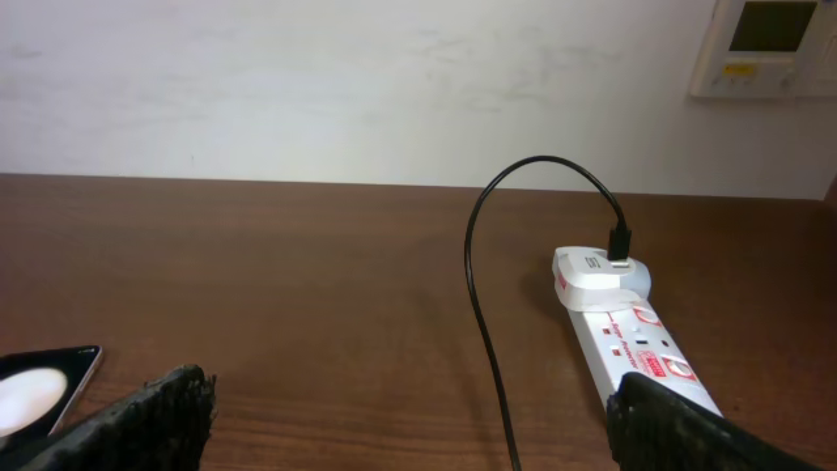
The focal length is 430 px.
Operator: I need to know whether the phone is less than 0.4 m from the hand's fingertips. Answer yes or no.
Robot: yes
